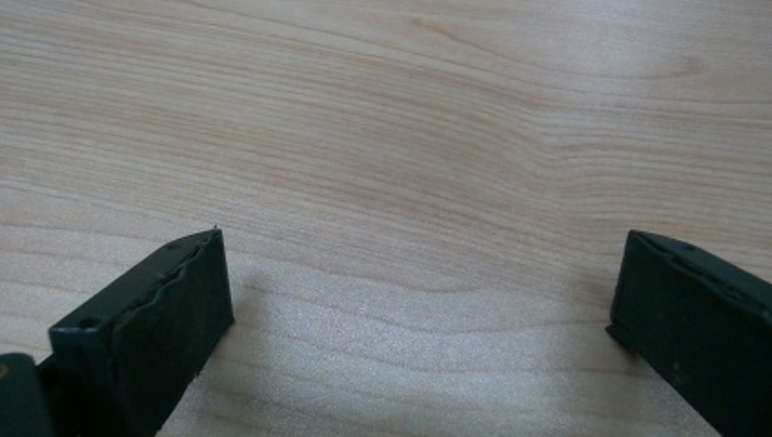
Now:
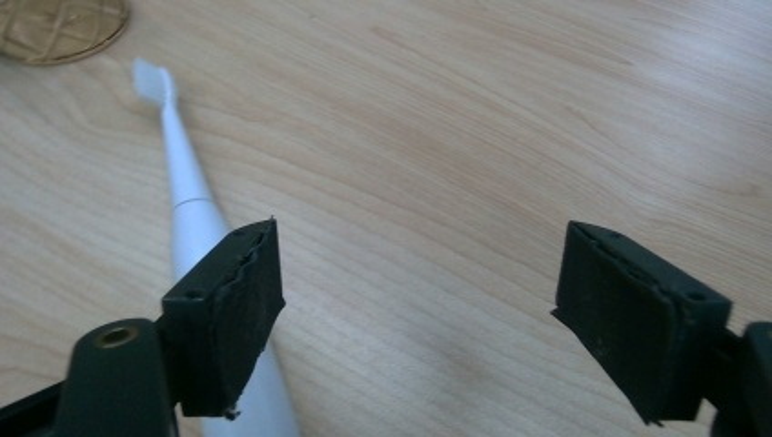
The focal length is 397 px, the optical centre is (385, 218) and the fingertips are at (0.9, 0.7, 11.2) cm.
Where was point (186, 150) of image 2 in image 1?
out of view
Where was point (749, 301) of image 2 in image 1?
[726, 229]
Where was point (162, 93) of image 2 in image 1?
out of view
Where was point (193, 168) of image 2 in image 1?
out of view
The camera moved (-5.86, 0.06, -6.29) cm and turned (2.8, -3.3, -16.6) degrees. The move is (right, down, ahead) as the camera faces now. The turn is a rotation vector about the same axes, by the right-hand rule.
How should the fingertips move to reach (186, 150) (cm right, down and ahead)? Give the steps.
Same point in image 1: out of view, so can't triangulate
Depth ≈ 16.0 cm
Right of the camera = (x - centre x) · depth / focal length = (186 - 385) · 16.0 / 397 = -8.0 cm
Down from the camera = (y - centre y) · depth / focal length = (150 - 218) · 16.0 / 397 = -2.7 cm
From the fingertips = (right, down, depth) - fingertips = (-8.0, -2.7, 16.0) - (0.9, 0.7, 11.2) = (-8.9, -3.4, 4.8) cm
Would the fingertips close on that exact spot? no
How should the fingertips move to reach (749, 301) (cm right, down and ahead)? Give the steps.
Same point in image 1: (726, 229)
Lens distortion: small
Corrected for the turn = (726, 229) rotated by (-2.8, 3.3, 16.6) degrees = (749, 356)
Parallax in y = 356 - 301 = 55 px
Pixels from centre = 356 - 218 = 138 px
Depth = (focal length · move down - pixels from centre · move ahead) / parallax = (397 · 0.06 - 138 · (-6.29)) / 55 = (23.82 - (-868.02)) / 55 = 891.84 / 55 = 16.2 cm
Right of the camera = (x - centre x) · depth / focal length = (749 - 385) · 16.2 / 397 = 14.9 cm
Down from the camera = (y - centre y) · depth / focal length = (301 - 218) · 16.2 / 397 = 3.4 cm
From the fingertips = (right, down, depth) - fingertips = (14.9, 3.4, 16.2) - (0.9, 0.7, 11.2) = (14.0, 2.7, 5.0) cm
Would the fingertips close on that exact spot? no
